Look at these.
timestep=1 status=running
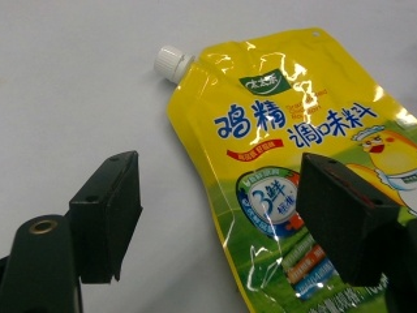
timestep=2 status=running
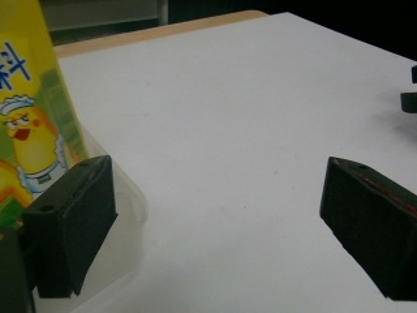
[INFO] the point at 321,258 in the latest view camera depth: 8.3 in
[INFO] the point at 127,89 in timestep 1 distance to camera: 7.5 in
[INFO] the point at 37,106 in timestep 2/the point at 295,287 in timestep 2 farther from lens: the point at 295,287 in timestep 2
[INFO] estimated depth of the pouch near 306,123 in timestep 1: 7.2 in
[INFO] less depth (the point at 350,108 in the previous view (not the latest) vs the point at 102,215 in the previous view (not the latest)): the point at 102,215 in the previous view (not the latest)
